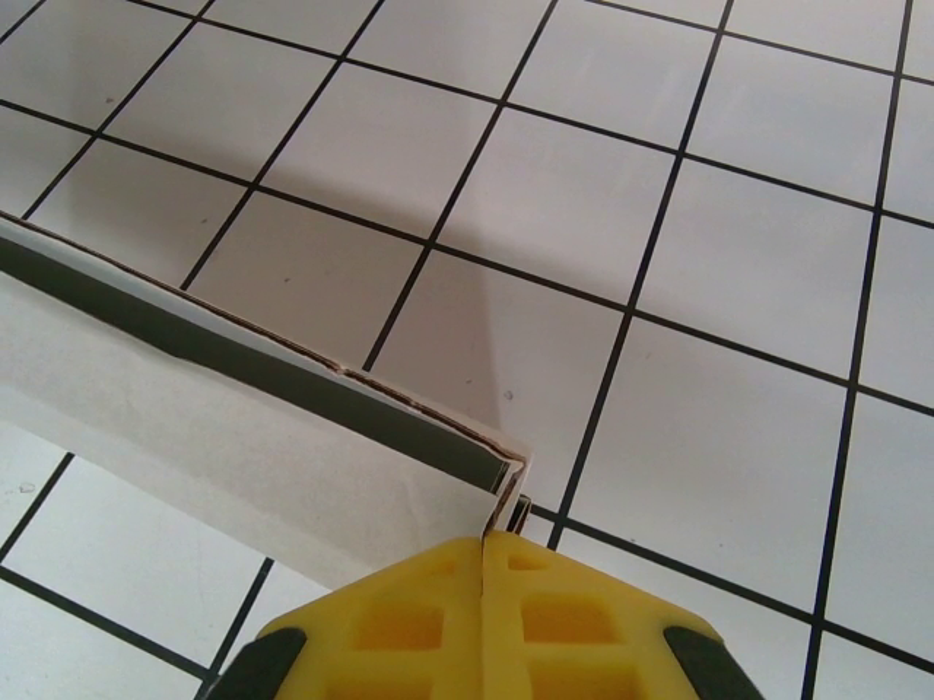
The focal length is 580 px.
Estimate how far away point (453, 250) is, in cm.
27.9
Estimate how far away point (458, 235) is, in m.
0.282
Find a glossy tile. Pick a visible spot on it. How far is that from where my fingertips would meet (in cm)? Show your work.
Where the fingertips would meet: at (479, 568), depth ~ 9.3 cm
Glossy tile: at (559, 200), depth ~ 29.0 cm
Ahead = object depth - fingertip depth = 29.0 - 9.3 = 19.7 cm
Right of the fingertips ~ 4.5 cm
Down from the fingertips ~ -11.3 cm
Straight-line distance = sqrt(ahead**2 + right**2 + down**2) = sqrt(19.7**2 + 4.5**2 + (-11.3)**2) = 23.2 cm
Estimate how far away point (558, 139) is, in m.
0.306
